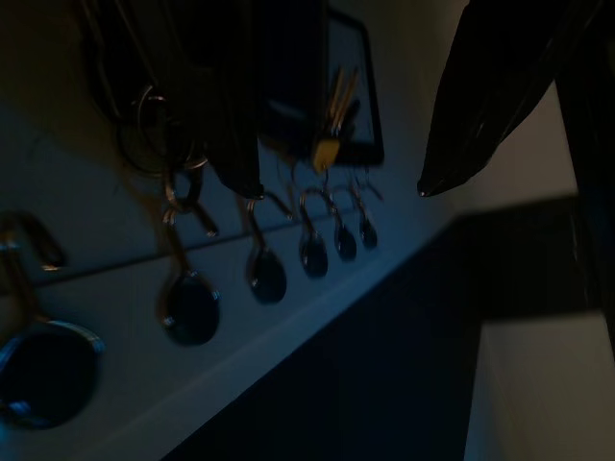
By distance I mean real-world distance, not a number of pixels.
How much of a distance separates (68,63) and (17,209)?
0.133 feet

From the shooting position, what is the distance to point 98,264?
95mm

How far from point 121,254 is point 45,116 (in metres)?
0.038

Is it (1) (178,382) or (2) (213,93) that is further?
(1) (178,382)

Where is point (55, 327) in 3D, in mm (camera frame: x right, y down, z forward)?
(-56, 19, 84)

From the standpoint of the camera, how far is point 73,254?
3.55 inches

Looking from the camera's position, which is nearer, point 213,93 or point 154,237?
point 213,93

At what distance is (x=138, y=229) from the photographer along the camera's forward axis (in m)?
0.105

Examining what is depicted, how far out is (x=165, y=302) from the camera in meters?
0.110

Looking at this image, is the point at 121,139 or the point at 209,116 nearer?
the point at 209,116

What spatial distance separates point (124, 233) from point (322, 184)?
118mm

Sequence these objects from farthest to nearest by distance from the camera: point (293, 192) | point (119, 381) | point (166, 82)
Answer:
1. point (293, 192)
2. point (119, 381)
3. point (166, 82)

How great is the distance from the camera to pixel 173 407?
109 mm

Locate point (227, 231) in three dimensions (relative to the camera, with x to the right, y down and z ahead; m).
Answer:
(-0.028, -0.003, 0.133)

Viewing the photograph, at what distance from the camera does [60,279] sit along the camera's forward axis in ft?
0.284

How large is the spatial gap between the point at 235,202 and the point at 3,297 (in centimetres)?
7.7

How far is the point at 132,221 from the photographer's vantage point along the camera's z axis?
104mm

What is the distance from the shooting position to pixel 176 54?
0.064 metres

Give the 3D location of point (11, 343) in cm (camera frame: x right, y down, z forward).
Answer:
(-6.0, 2.1, 7.6)

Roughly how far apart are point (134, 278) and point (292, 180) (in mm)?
95

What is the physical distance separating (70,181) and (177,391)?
0.212 feet

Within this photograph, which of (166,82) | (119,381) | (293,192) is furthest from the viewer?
(293,192)

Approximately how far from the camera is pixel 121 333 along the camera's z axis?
98mm
